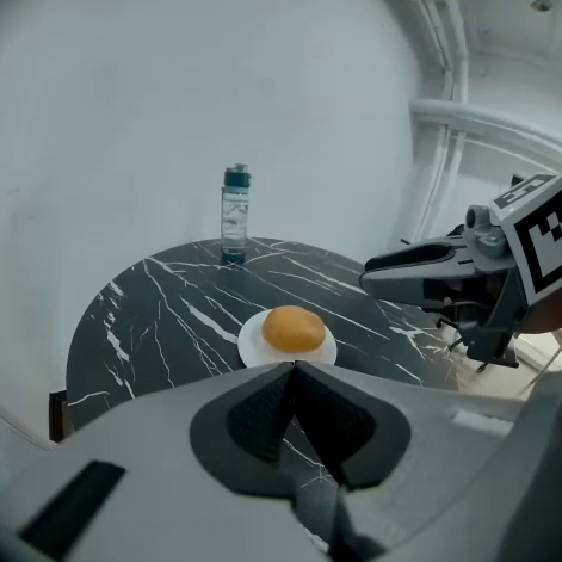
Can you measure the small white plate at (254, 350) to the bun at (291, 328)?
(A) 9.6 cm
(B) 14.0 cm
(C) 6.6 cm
(C)

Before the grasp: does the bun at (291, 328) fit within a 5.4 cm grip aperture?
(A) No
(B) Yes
(A)

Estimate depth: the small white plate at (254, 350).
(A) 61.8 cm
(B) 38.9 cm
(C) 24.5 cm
(C)

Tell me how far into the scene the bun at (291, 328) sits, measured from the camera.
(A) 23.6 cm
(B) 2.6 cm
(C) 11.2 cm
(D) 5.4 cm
(A)

